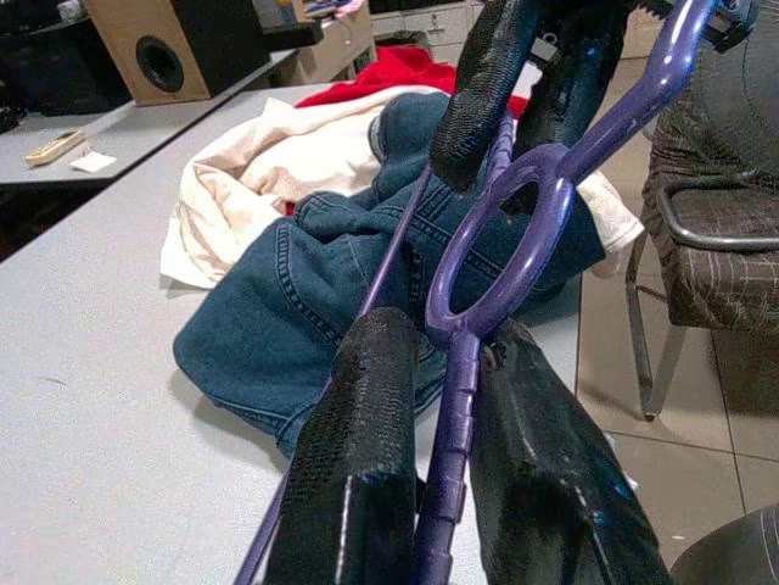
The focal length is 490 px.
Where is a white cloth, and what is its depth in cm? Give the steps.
Position in the image: (290, 152)
Opposite edges: (165, 242), (407, 85)
Apparent size = √((407 − 165)² + (242 − 85)²) = 288 px
Real size ≈ 30.3 cm
Distance from the camera = focal length × real size / apparent size = 490 × 30.3 / 288 = 51.6 cm
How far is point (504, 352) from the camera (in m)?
0.077
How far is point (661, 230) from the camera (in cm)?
86.9
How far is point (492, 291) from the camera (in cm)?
8.3
